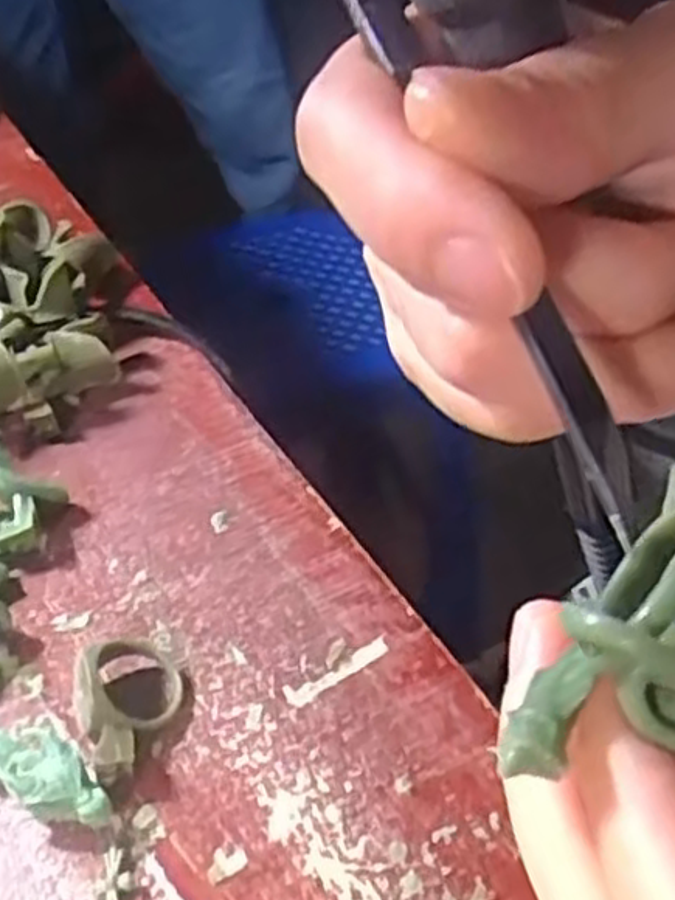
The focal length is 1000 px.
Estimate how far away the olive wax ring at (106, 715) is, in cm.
23.6
